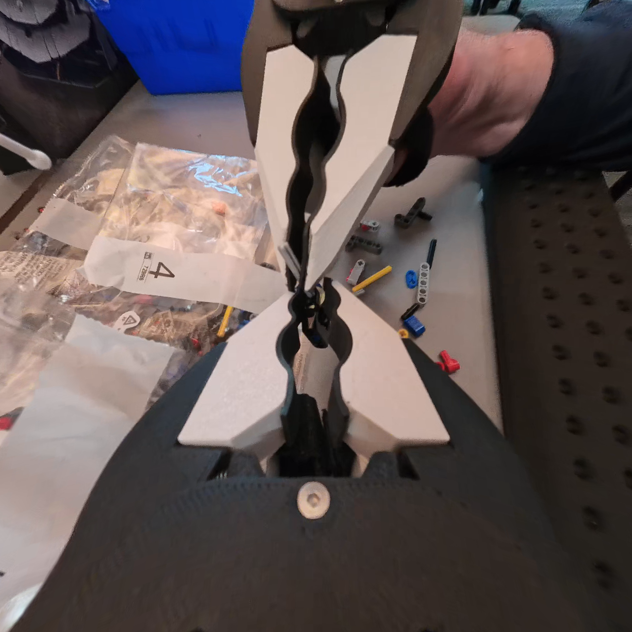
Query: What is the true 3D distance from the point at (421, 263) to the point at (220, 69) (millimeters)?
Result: Roughly 392 millimeters.
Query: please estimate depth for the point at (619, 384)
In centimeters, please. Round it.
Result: Roughly 16 centimeters.
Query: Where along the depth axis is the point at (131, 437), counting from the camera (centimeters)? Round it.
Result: Roughly 6 centimeters.
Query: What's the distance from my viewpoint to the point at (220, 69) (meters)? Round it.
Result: Roughly 0.36 meters.
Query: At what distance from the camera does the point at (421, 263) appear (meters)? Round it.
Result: Roughly 0.22 meters.
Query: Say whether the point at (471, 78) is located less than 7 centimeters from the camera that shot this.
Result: Nope.
